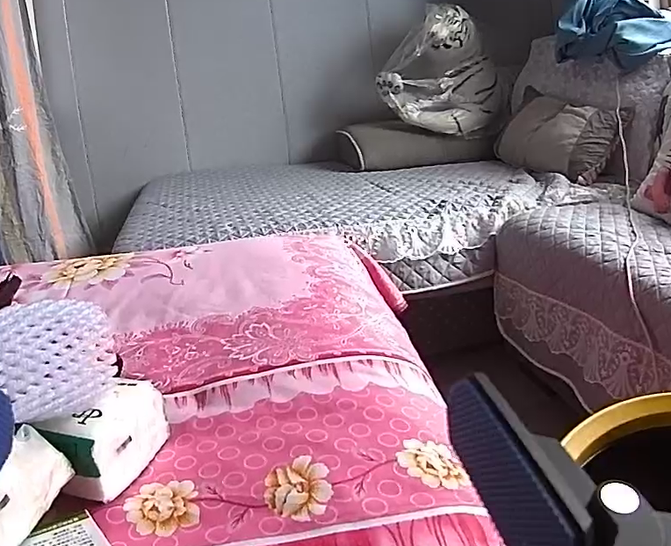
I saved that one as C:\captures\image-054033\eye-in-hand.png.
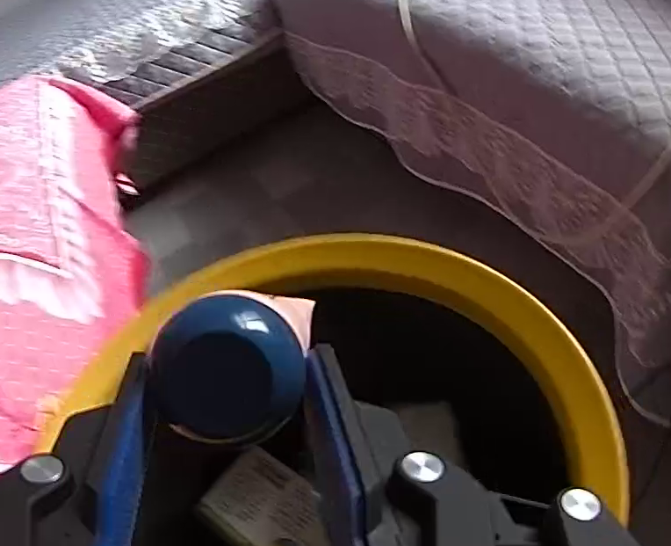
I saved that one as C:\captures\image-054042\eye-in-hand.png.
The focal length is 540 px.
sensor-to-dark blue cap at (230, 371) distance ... 0.11 metres
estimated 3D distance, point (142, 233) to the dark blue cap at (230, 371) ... 1.16 metres
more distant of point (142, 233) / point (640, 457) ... point (142, 233)
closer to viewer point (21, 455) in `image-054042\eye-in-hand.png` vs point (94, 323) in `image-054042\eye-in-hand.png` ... point (21, 455) in `image-054042\eye-in-hand.png`
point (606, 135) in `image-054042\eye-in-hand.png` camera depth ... 0.48 metres
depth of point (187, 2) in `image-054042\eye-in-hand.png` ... 0.99 metres
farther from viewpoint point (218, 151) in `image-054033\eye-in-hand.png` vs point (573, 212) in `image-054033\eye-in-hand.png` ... point (218, 151) in `image-054033\eye-in-hand.png`
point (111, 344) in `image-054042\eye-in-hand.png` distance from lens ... 0.27 metres
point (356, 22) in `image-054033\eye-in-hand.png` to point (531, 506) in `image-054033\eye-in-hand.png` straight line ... 2.18 metres
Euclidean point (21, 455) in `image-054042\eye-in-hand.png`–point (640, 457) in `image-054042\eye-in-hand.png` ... 0.67 metres
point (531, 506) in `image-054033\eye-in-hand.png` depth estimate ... 0.08 metres
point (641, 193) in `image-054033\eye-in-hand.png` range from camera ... 1.22 metres
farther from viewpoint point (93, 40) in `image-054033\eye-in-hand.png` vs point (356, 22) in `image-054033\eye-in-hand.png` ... point (356, 22) in `image-054033\eye-in-hand.png`
